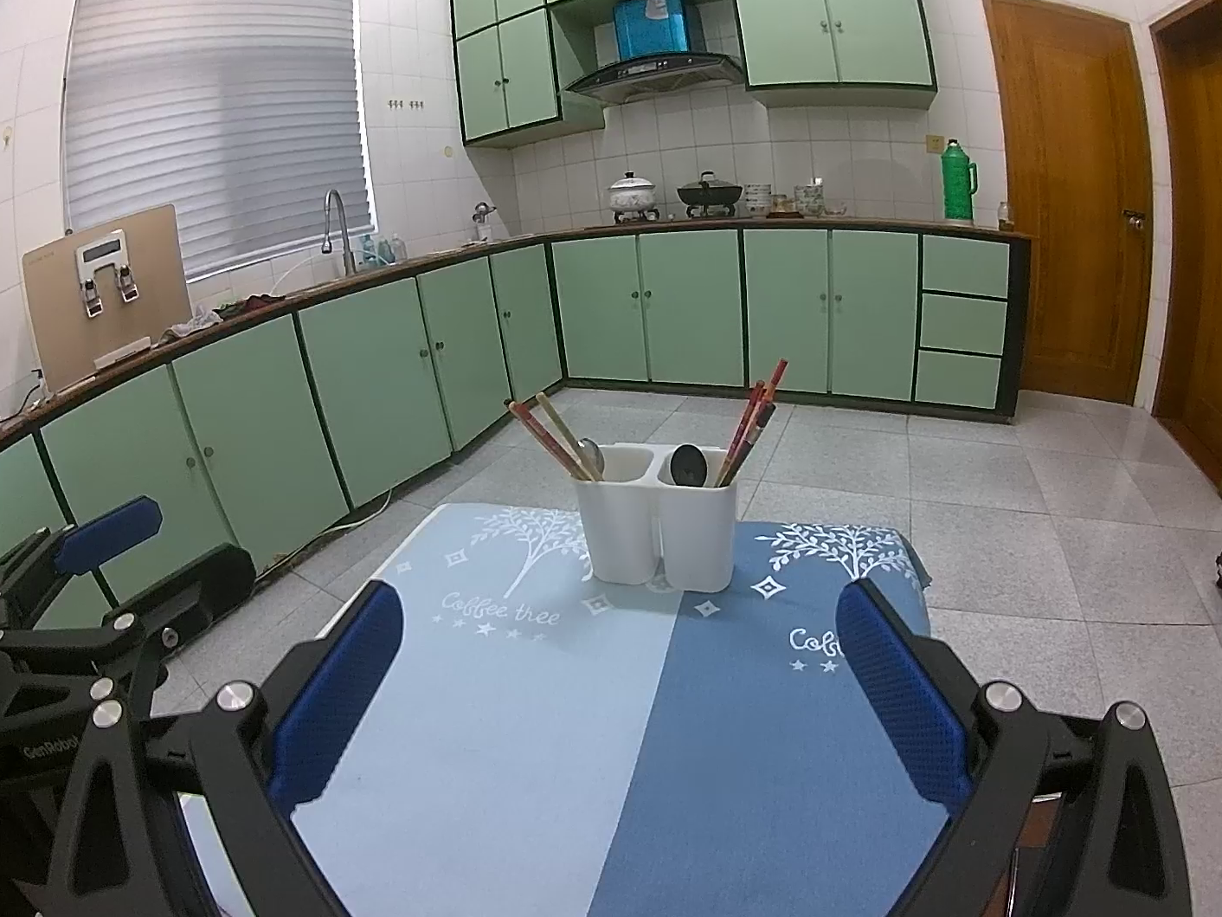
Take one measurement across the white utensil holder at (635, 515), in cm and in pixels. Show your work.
Real size ≈ 14.4 cm
Opposite edges: (580, 511), (735, 522)
Size in pixels = √((735 - 580)² + (522 - 511)²) = 155 px
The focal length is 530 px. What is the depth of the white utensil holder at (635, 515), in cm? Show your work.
Distance from the camera = focal length · real size / size in pixels = 530 · 14.4 / 155 = 49.2 cm
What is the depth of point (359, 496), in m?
1.638
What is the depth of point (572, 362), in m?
2.657
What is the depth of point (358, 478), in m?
1.622
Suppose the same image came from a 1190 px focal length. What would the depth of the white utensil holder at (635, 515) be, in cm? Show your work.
Distance from the camera = focal length · real size / size in pixels = 1190 · 14.4 / 155 = 110.6 cm
